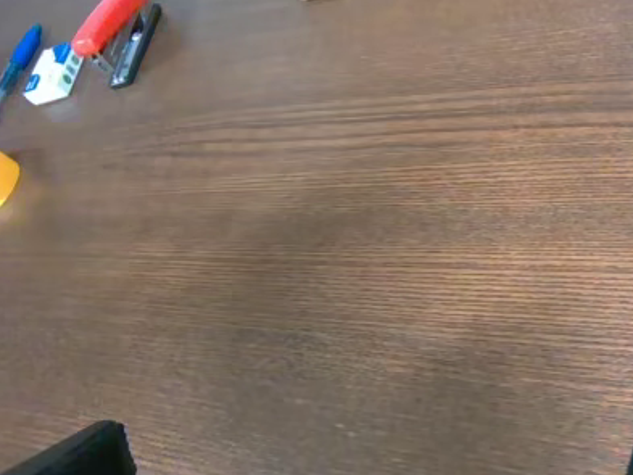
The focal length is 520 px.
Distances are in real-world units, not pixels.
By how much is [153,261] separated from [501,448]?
0.667 ft

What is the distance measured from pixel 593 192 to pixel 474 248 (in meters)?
0.054

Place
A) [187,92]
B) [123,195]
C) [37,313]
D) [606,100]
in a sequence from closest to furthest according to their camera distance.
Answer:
[606,100] → [37,313] → [123,195] → [187,92]

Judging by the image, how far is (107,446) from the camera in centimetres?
9.1

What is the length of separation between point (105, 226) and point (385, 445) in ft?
0.729

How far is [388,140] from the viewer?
26.9cm

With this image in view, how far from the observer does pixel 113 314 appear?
285mm

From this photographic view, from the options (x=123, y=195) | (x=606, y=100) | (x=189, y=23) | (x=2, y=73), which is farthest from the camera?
(x=2, y=73)

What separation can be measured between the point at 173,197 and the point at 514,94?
0.198 meters

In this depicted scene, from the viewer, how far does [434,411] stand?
0.186 meters

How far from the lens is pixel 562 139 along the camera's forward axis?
224 millimetres

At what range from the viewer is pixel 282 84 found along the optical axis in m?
0.334

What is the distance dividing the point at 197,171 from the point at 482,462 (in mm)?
229

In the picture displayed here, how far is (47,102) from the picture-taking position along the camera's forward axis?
45.0cm

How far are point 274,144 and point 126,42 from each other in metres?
0.197

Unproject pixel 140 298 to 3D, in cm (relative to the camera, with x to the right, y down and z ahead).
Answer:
(-9.0, 3.2, 28.3)

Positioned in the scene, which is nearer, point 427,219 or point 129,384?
point 427,219

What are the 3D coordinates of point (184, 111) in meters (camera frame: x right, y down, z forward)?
(-0.086, -0.083, 0.362)

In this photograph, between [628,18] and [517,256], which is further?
[628,18]

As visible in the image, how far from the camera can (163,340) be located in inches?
10.27

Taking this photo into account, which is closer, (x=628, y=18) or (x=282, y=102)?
(x=628, y=18)

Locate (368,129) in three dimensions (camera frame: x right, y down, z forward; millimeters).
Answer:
(28, -57, 280)

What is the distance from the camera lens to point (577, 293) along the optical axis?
0.185m
